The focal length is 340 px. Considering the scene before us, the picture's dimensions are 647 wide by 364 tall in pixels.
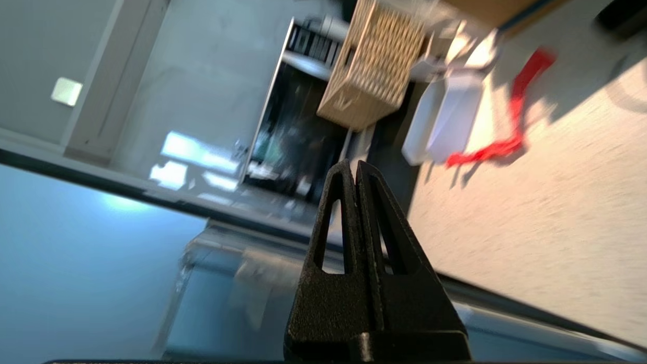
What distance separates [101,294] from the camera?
0.647 metres

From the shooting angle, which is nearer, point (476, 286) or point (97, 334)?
point (476, 286)

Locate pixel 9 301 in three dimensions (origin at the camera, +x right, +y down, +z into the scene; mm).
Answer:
(-568, 216, 606)

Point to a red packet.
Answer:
[517,106]

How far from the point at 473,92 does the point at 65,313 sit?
812 mm

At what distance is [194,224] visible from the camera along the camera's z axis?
711 mm

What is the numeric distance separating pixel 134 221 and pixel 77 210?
0.335ft

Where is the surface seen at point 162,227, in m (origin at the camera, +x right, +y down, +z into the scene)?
(-0.331, 0.094, 0.691)

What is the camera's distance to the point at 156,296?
26.54 inches

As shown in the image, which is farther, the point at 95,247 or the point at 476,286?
the point at 95,247

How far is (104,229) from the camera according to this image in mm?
659

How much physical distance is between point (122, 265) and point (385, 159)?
0.600 meters

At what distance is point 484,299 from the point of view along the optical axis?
15.19 inches

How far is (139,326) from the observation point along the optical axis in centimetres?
66.0

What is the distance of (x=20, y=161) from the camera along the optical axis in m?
0.617

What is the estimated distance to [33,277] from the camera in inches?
24.34

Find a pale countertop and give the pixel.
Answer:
(554,212)

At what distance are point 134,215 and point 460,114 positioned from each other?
0.634 m

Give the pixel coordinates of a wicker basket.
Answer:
[376, 71]
